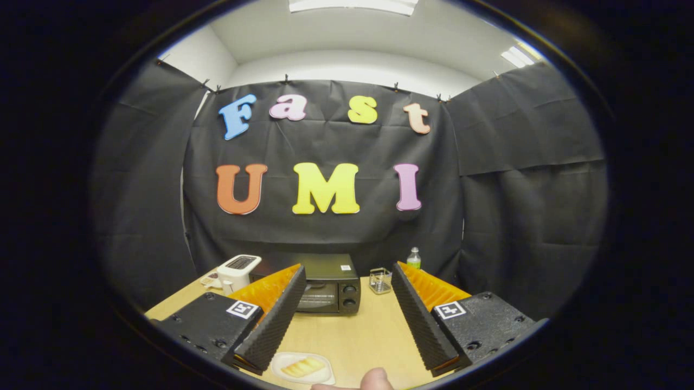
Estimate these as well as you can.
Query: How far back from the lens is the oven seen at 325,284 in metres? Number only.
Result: 0.44
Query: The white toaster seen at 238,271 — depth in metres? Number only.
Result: 0.47
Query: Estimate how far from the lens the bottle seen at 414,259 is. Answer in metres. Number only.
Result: 0.65
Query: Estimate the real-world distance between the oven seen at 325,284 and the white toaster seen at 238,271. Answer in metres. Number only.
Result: 0.31
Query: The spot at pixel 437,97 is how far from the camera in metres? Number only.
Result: 1.09
